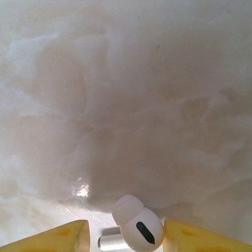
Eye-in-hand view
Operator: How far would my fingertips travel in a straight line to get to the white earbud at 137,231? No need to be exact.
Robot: Approximately 1 cm
